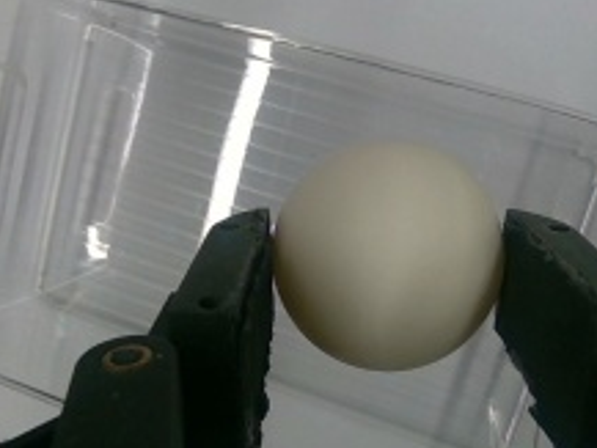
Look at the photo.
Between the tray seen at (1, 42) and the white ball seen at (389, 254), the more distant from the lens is the tray.
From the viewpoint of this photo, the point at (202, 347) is 7.3 centimetres away.
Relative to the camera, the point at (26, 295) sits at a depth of 34.3 centimetres.
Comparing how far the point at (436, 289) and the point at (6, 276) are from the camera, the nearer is the point at (436, 289).
